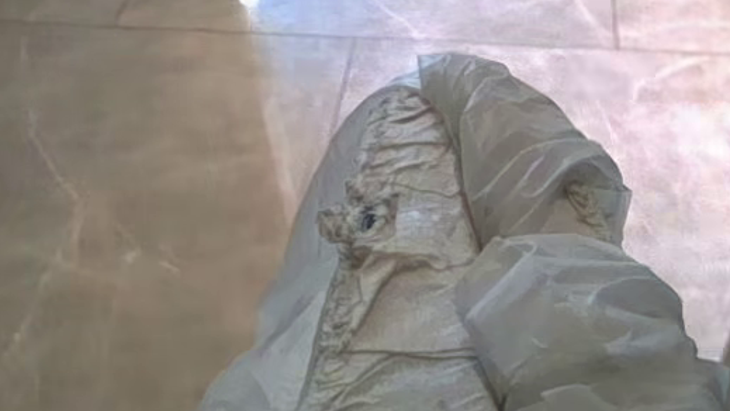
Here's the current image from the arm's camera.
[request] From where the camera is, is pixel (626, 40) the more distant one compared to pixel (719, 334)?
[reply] yes
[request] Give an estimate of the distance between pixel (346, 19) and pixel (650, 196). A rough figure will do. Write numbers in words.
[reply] fifty-eight centimetres
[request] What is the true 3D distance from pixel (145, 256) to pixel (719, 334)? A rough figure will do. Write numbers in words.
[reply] seventy centimetres
